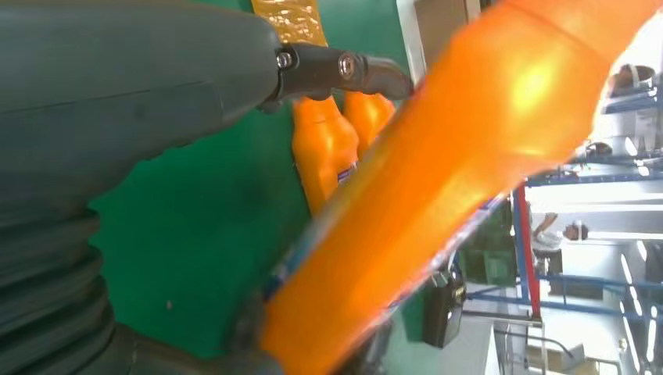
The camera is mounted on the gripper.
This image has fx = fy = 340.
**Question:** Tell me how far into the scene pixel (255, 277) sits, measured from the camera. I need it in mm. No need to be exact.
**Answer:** ~386 millimetres

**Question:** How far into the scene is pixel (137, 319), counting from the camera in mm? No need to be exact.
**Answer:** ~281 millimetres

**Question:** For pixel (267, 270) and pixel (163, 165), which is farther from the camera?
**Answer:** pixel (267, 270)

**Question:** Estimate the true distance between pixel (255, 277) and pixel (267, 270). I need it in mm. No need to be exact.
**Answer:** ~19 millimetres

